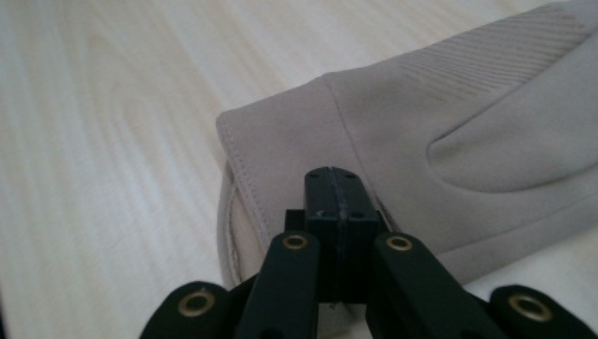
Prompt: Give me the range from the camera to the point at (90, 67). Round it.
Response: 6 inches.

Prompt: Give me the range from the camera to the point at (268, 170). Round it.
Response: 4 inches.

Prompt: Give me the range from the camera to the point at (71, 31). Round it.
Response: 7 inches.

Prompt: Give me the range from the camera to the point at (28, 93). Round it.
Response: 6 inches.

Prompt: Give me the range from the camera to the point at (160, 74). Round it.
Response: 6 inches.

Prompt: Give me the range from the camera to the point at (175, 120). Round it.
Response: 5 inches.

